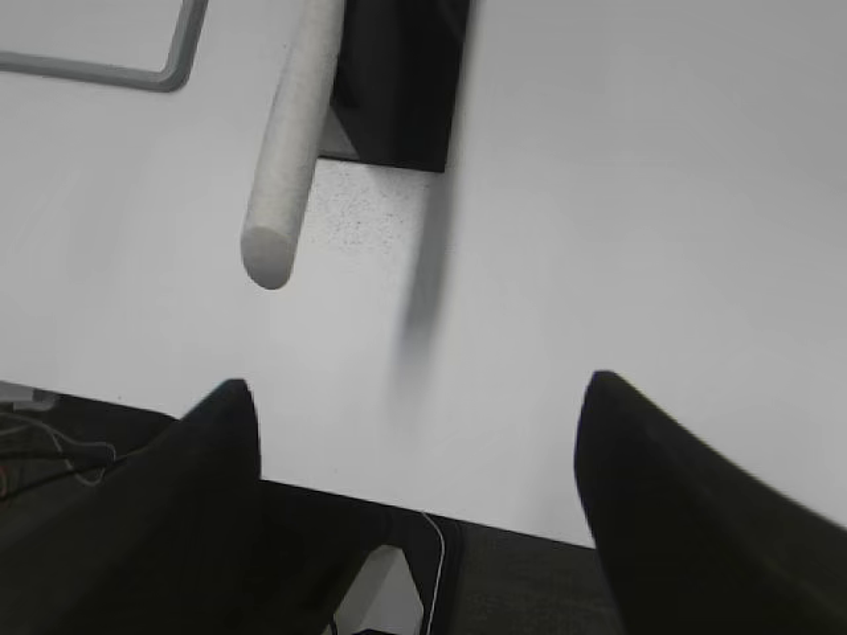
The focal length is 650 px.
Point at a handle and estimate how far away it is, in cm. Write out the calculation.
Location: (301, 102)
Opposite edges: (265, 135), (317, 147)
Size in the image = sqrt((317 - 265)^2 + (147 - 135)^2) = 53 px
Actual size ≈ 1.8 cm
Distance from the camera = focal length * actual size / size in the image = 650 * 1.8 / 53 = 22.1 cm
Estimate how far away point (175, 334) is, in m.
0.373
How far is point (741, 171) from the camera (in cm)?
35.7
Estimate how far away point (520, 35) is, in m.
0.383
